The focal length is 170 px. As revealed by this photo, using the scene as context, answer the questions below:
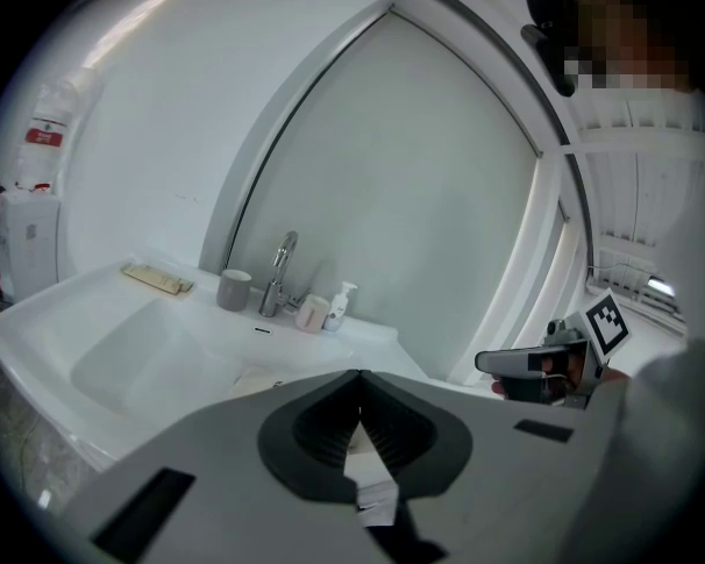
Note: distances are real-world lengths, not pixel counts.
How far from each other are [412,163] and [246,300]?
868mm

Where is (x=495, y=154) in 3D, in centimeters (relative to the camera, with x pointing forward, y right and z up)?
(81.0, 93.3, 85.5)

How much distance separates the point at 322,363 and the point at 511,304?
52.36 inches

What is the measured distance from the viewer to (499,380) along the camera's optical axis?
0.479 ft

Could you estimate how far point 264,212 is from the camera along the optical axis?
59.8cm

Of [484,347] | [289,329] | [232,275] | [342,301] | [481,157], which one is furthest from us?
[484,347]

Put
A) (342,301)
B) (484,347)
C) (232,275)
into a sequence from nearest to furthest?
(232,275)
(342,301)
(484,347)

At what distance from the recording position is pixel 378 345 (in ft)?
2.15

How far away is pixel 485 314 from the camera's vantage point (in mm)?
1145

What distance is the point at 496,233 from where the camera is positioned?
97.0cm

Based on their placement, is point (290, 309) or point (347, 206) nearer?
point (290, 309)

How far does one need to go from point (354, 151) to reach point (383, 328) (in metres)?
0.74

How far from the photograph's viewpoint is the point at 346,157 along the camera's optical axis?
2.042ft

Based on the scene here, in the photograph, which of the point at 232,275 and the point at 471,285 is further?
the point at 471,285

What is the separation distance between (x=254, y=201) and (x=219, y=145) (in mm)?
231

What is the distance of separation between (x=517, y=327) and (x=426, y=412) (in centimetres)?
176.9

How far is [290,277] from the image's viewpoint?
0.68 meters

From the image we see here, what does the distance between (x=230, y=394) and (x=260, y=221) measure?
56.9 cm

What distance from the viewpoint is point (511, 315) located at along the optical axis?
102.9 centimetres

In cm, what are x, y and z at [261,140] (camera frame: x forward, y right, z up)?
(48.1, -32.2, 50.0)

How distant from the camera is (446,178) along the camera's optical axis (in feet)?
2.50

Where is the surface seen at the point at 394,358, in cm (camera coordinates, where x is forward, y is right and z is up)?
(60.0, 15.5, -28.2)

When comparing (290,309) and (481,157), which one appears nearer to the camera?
(290,309)
